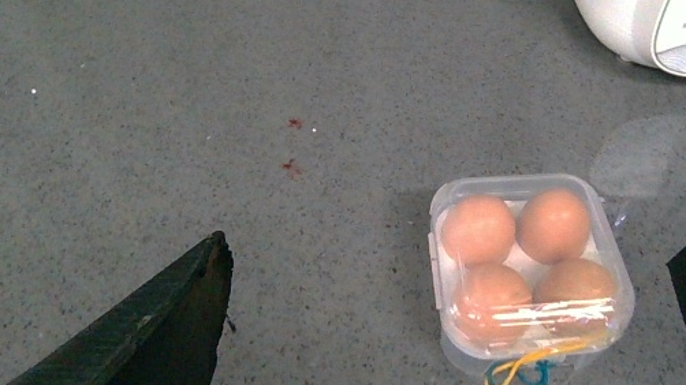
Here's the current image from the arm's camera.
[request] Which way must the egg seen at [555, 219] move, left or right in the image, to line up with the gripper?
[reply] Left.
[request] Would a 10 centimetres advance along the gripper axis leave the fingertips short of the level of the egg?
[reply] Yes.
